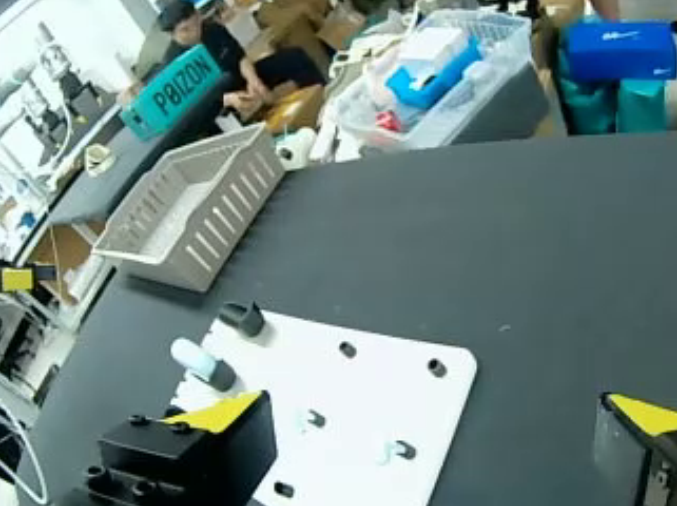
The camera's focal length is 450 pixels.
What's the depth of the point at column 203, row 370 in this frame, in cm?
About 36.8 cm from the camera.
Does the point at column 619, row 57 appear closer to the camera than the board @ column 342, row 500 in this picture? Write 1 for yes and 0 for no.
0
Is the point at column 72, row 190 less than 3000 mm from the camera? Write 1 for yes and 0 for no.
1
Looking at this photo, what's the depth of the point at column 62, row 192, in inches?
Estimated at 104.1 in.
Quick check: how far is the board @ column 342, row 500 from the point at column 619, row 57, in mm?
My estimate is 1243 mm.
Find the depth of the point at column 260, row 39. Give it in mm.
Looks like 2880 mm.
